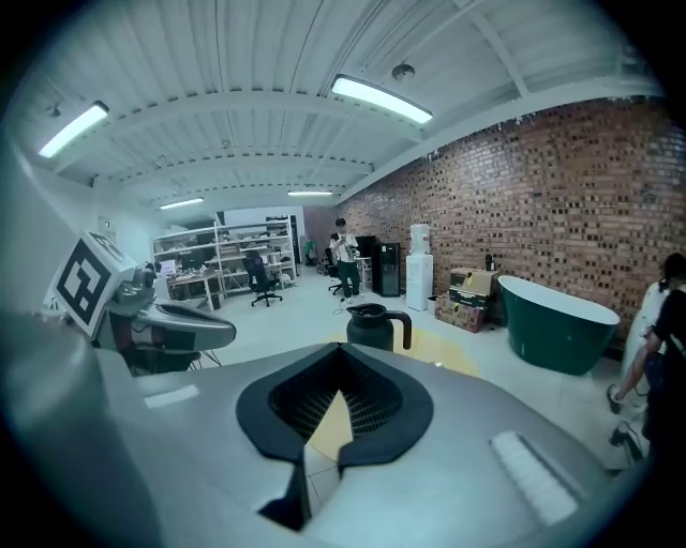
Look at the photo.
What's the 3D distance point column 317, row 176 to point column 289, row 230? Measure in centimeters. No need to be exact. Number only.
166

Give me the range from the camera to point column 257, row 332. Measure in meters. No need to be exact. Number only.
2.05

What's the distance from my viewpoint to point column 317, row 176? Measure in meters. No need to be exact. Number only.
3.84

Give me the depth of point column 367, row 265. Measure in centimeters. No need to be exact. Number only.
351

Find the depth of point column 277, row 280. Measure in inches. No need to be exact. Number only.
133

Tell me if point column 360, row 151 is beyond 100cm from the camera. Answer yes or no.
Yes

